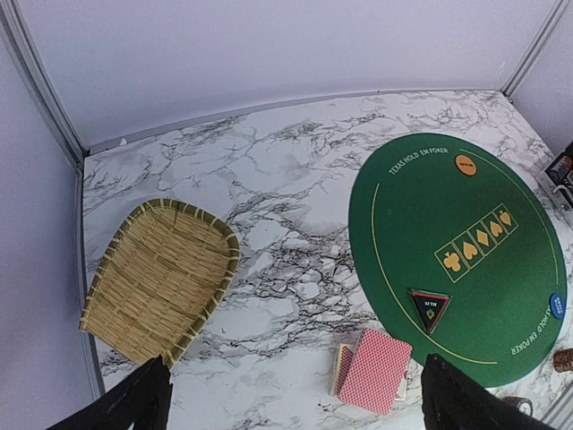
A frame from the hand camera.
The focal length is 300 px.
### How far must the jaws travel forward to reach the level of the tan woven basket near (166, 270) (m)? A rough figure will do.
about 0.24 m

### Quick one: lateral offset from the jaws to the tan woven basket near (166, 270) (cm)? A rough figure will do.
left by 16 cm

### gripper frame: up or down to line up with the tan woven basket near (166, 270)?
down

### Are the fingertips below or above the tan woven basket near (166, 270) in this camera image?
below

